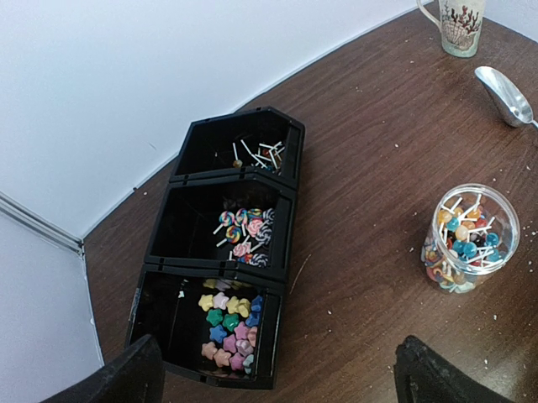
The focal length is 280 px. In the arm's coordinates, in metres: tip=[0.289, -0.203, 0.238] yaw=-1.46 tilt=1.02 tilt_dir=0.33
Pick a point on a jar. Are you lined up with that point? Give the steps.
Jar: at (462, 258)
Going straight down, the gripper lands at: (346, 362)
Gap right in the picture ≈ 0.129 m
Gap up in the picture ≈ 0.079 m
Picture right, in the arm's axes = (cos(yaw), sin(yaw)) = (cos(-1.46), sin(-1.46)) = (0.111, -0.994)
Picture up, in the arm's axes = (-sin(yaw), cos(yaw)) = (0.994, 0.111)
Move = gap right · picture right + gap up · picture up = 0.129 · (0.111, -0.994) + 0.079 · (0.994, 0.111) = (0.093, -0.119) m
Target = tip + move = (0.289, -0.203) + (0.093, -0.119) = (0.382, -0.322) m
Distance to move = √(0.093² + (-0.119)²) = 0.151 m
Lined up (within 0.02 m)? 0.151 ≥ 0.02, so no
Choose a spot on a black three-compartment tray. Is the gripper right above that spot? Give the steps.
Black three-compartment tray: at (206, 153)
Going straight down, the gripper lands at: (346, 362)
Gap right in the picture ≈ -0.189 m
Gap up in the picture ≈ 0.314 m
Picture right, in the arm's axes = (cos(yaw), sin(yaw)) = (cos(-1.46), sin(-1.46)) = (0.111, -0.994)
Picture up, in the arm's axes = (-sin(yaw), cos(yaw)) = (0.994, 0.111)
Move = gap right · picture right + gap up · picture up = -0.189 · (0.111, -0.994) + 0.314 · (0.994, 0.111) = (0.291, 0.223) m
Target = tip + move = (0.289, -0.203) + (0.291, 0.223) = (0.580, 0.020) m
Distance to move = √(0.291² + 0.223²) = 0.367 m
Lined up (within 0.02 m)? 0.367 ≥ 0.02, so no
